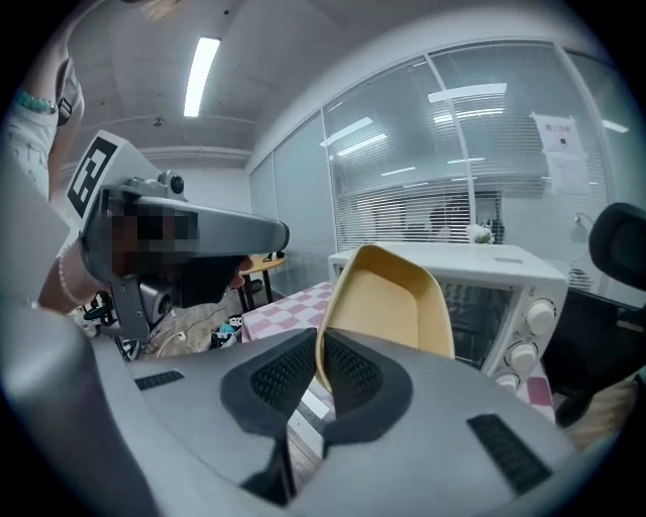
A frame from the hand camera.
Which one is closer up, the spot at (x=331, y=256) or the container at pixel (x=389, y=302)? container at pixel (x=389, y=302)
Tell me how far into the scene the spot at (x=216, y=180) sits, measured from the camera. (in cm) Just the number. 246.6
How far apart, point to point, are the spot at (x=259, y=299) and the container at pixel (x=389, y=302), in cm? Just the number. 261.9
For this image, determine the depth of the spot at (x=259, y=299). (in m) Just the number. 2.409
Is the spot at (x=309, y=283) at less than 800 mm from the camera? no
